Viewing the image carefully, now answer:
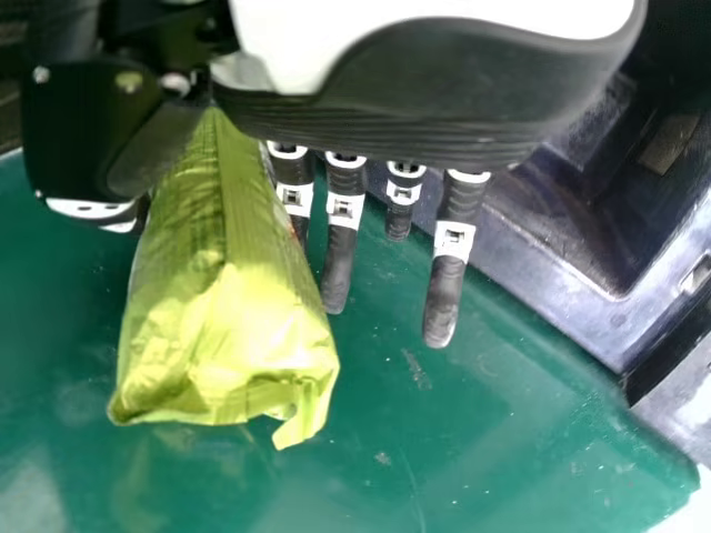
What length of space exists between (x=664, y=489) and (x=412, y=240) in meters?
0.213

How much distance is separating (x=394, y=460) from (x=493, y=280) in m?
0.141

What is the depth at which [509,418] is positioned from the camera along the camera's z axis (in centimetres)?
16.2

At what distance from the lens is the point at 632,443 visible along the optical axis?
17.8 cm

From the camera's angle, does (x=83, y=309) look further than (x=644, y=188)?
No

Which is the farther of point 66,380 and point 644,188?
point 644,188

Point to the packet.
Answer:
(228, 323)

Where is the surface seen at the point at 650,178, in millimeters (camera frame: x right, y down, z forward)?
(233, -51, 288)

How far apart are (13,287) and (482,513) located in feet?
0.578

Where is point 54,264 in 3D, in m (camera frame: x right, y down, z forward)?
(-0.113, 0.009, 0.118)

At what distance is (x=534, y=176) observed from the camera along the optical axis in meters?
0.428

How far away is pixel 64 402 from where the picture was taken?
0.284ft

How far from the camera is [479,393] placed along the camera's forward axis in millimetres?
166

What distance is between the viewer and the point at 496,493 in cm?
12.5

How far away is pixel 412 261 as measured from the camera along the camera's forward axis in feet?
0.769

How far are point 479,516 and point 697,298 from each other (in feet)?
0.564

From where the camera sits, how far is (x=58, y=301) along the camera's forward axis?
0.108 meters

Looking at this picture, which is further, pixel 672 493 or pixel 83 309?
pixel 672 493
